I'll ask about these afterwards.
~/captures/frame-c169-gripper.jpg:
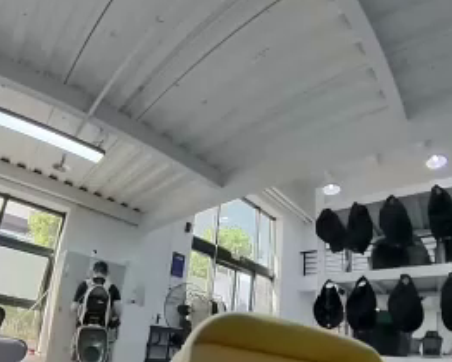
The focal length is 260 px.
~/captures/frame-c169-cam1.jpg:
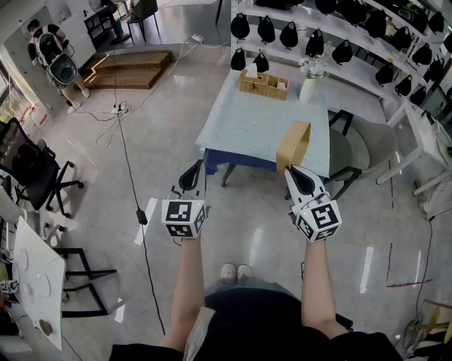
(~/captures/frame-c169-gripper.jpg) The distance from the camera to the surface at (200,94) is 2.19m.
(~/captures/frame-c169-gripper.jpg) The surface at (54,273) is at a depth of 2.89m.
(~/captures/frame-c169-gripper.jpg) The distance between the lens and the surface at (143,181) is 3.35m.
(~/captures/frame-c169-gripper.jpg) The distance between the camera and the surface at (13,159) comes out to 2.84m.
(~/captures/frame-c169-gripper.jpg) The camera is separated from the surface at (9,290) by 2.57m.
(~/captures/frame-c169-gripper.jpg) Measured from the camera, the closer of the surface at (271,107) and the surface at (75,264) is the surface at (271,107).
